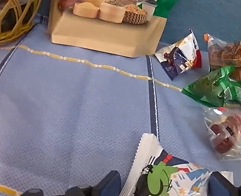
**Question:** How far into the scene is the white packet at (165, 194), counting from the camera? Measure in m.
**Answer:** 0.128 m.

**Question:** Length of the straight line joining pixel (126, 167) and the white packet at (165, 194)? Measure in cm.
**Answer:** That's roughly 4.7 cm.

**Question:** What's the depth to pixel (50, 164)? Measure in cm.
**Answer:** It's roughly 15.2 cm from the lens.

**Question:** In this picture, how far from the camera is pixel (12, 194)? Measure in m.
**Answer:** Close to 0.126 m.

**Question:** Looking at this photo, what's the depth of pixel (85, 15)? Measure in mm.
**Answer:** Approximately 232 mm.

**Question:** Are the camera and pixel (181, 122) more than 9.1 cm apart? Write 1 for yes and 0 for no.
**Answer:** 1

